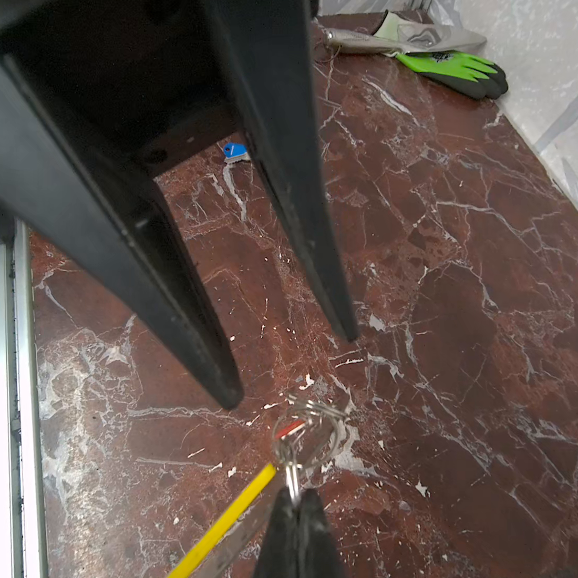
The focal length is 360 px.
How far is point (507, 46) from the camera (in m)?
0.60
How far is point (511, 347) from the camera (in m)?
0.41
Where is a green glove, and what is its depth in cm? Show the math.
Location: (465, 72)
Opposite edges: (417, 53), (507, 89)
Size in the image = sqrt((507 - 417)^2 + (89 - 53)^2) = 97 px
Real size: about 16.1 cm
Depth = focal length * real size / size in the image = 360 * 16.1 / 97 = 59.8 cm
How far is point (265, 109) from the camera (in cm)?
6.8
